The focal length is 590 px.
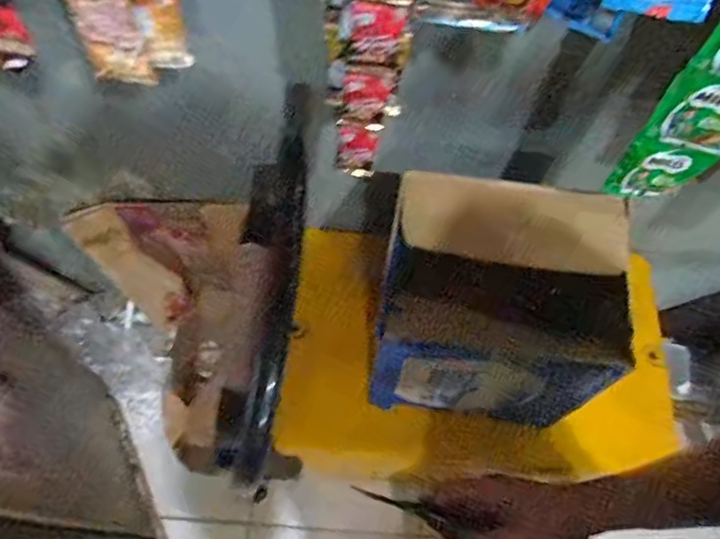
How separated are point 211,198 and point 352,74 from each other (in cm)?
58.3

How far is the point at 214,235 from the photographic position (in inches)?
48.18

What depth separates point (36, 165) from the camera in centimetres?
110.6

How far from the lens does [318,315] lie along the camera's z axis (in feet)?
3.92

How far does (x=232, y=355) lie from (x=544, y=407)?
2.856ft

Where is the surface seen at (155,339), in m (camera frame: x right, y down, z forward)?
(-0.526, 0.182, 1.524)

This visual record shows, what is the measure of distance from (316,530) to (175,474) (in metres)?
0.36

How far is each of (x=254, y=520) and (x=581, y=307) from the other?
996 mm

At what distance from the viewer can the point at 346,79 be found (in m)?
0.62

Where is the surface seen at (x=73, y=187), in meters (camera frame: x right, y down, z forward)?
(-0.560, -0.160, 1.155)

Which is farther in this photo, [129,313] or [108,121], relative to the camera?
[129,313]

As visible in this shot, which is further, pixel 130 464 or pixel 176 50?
pixel 130 464

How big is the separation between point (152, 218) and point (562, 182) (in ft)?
2.56

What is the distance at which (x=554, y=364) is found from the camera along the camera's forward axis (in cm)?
75.9

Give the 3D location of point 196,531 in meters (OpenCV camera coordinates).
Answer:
(-0.383, 0.614, 1.385)

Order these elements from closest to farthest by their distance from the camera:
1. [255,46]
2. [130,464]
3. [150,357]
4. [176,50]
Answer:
[176,50] → [255,46] → [130,464] → [150,357]

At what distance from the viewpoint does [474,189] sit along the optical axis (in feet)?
2.77

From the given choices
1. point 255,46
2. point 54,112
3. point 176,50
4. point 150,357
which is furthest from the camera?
point 150,357

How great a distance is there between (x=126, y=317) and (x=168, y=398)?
0.28m

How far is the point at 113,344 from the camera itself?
1442 millimetres

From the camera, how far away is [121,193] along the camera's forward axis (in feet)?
3.69

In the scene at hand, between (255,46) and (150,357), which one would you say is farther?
(150,357)

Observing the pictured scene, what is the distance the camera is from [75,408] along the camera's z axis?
1.30 m
